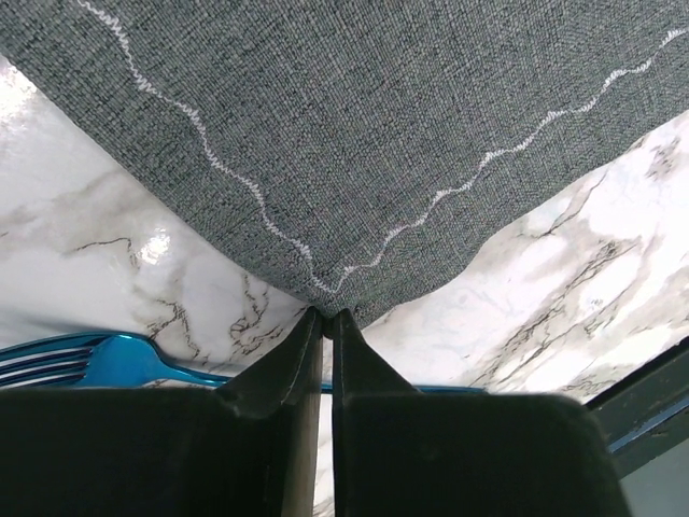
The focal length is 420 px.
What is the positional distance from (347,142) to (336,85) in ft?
0.052

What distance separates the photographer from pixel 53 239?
112mm

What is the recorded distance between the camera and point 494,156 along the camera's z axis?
0.135 meters

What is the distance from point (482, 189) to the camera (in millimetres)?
141

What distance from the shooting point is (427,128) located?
0.409ft

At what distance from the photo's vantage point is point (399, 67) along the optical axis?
0.370 feet

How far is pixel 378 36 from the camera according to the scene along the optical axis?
0.107 metres

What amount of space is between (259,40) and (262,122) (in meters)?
0.019

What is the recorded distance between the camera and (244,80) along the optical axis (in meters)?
0.104

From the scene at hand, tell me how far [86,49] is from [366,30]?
6.5cm

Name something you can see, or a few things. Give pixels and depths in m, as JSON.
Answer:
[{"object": "fork", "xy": [113, 362], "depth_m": 0.136}]

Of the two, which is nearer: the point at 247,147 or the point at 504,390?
the point at 247,147

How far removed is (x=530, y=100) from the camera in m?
0.128

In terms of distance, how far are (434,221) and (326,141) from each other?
0.047 m

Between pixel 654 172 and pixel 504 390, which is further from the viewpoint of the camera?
pixel 504 390

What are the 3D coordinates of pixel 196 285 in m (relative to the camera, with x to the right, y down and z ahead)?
(-0.048, 0.007, 0.133)

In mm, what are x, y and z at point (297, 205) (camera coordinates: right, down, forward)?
(-15, -18, 127)

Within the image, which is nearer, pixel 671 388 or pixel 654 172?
pixel 654 172
